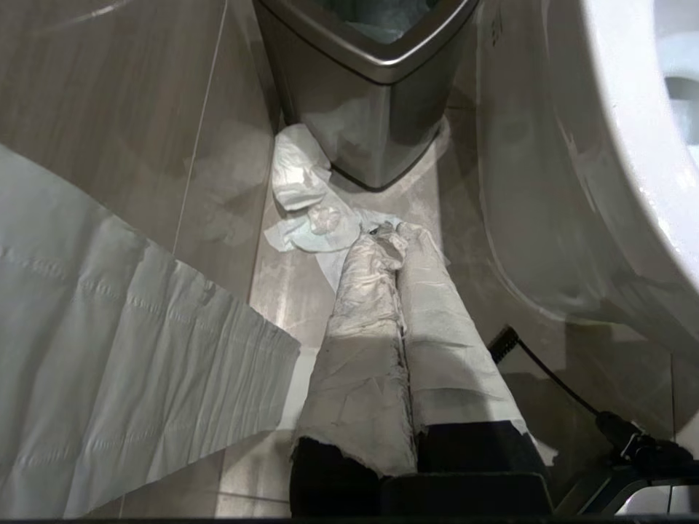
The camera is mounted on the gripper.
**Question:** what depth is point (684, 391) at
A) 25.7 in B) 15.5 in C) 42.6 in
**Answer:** A) 25.7 in

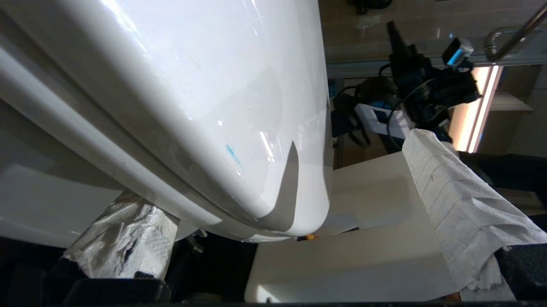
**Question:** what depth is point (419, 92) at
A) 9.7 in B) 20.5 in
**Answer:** B) 20.5 in

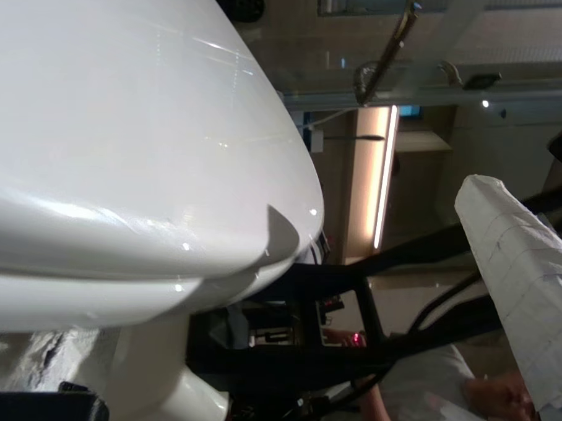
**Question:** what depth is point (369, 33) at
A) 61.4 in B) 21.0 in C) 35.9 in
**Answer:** A) 61.4 in

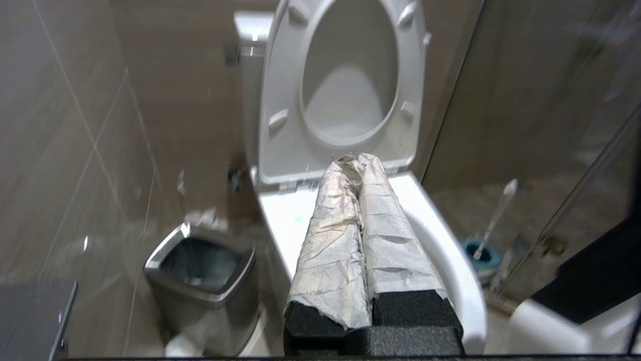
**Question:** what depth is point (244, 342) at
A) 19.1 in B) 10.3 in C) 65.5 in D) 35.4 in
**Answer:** D) 35.4 in

